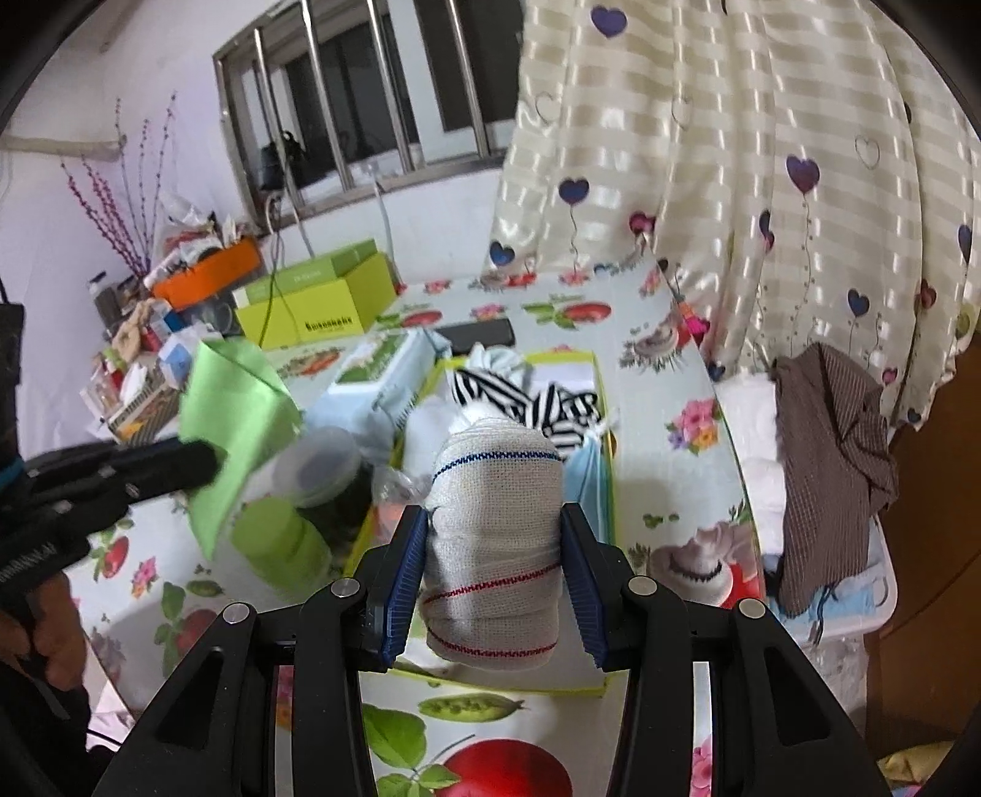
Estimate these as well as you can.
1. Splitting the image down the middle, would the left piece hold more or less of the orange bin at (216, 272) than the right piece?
more
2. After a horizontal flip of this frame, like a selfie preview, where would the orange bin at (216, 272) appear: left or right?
right
